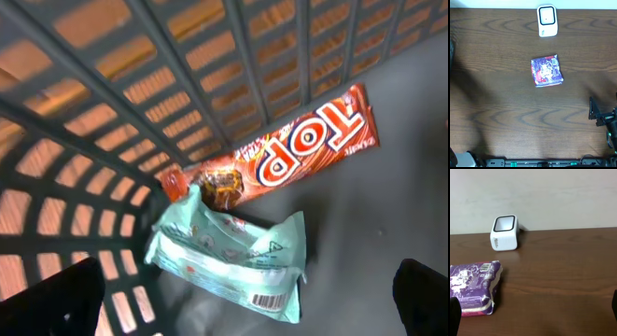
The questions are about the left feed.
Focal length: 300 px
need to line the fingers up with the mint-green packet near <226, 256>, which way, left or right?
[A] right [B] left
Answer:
[B] left
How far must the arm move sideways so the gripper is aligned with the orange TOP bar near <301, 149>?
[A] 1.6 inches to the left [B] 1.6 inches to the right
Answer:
[B] 1.6 inches to the right
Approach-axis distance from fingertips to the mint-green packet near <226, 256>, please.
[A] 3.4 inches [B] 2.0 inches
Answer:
[A] 3.4 inches
